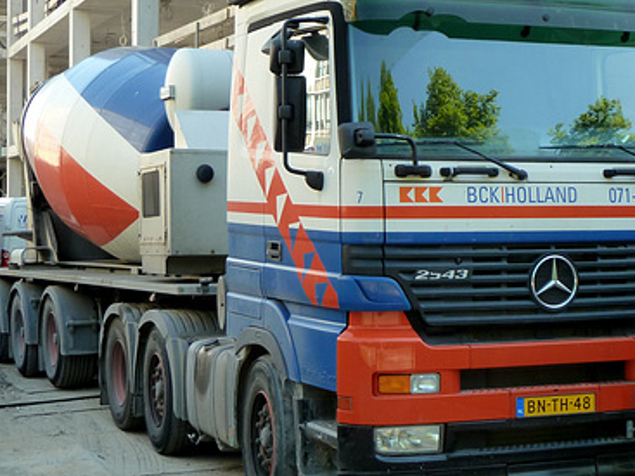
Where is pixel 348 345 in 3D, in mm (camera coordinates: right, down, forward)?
(165, 566, 6113)

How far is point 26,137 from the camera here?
14.1 meters

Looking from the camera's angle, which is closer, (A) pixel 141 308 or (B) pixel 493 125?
(B) pixel 493 125

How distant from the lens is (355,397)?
240 inches

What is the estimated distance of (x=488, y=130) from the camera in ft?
20.8

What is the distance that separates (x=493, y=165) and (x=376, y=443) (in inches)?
64.1

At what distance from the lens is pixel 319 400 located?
6.66m

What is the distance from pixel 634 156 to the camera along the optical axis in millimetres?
6615

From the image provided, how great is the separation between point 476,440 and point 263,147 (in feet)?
7.29

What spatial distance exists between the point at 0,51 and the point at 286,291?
39446 mm

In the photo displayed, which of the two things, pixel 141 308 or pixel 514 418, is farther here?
pixel 141 308

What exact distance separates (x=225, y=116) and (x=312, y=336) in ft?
13.6

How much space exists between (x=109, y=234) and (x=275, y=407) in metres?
5.64

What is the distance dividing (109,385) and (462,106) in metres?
5.97

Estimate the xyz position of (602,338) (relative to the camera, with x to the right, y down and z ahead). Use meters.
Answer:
(1.62, 0.57, 6.55)

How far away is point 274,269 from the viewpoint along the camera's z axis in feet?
23.1

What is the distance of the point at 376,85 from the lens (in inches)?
245

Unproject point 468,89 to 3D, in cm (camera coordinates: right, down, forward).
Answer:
(82, -81, 634)

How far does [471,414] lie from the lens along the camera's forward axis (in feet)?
20.4

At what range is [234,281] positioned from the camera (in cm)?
775

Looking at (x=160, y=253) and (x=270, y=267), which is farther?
(x=160, y=253)
